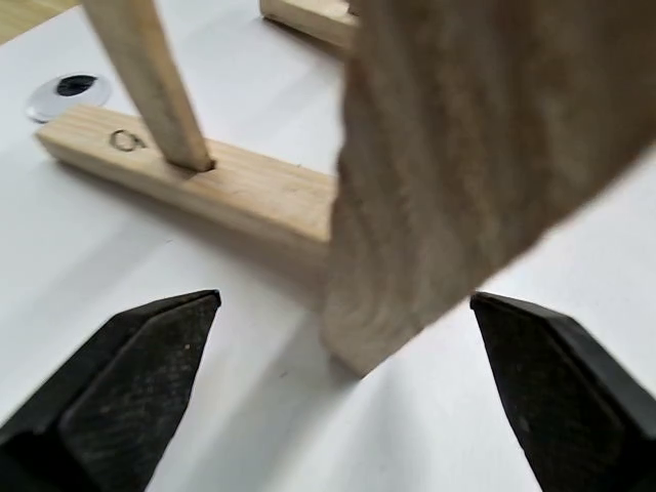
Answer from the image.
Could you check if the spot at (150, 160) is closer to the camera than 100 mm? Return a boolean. False
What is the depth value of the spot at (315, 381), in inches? 5.5 in
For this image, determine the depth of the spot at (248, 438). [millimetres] 129 mm
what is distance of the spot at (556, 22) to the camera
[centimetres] 3.9 cm
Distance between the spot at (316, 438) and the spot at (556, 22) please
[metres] 0.141 m
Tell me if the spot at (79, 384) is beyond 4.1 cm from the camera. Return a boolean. True
